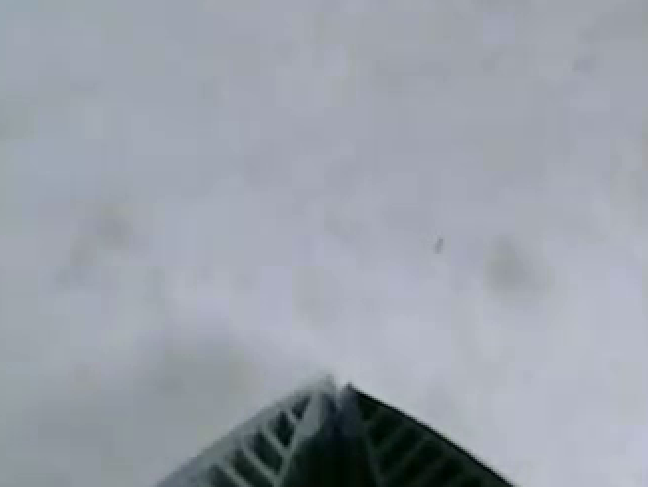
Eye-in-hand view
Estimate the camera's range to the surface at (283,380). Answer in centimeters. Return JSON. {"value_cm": 14.6}
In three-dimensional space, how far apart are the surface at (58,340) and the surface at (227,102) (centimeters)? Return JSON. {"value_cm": 4.9}
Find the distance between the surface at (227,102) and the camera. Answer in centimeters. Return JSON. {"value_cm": 15.6}
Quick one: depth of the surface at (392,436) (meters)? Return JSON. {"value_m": 0.116}
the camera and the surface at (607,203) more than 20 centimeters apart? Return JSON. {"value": false}
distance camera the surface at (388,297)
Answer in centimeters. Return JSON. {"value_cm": 14.7}
